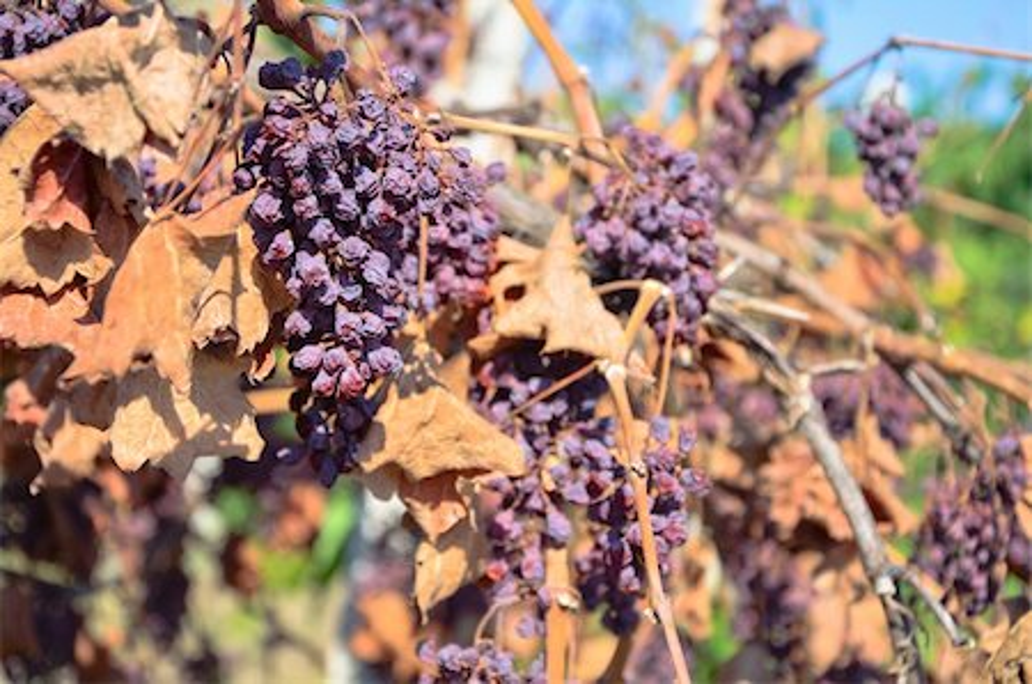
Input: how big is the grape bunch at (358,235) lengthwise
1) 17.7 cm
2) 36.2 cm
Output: 1
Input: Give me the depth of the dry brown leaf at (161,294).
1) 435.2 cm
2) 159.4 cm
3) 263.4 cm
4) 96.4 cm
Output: 4
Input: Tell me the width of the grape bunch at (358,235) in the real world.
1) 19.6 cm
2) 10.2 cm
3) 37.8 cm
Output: 2
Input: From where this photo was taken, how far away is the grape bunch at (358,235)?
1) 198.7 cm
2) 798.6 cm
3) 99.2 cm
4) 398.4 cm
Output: 3
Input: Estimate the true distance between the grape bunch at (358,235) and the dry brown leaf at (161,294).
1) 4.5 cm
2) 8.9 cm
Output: 2
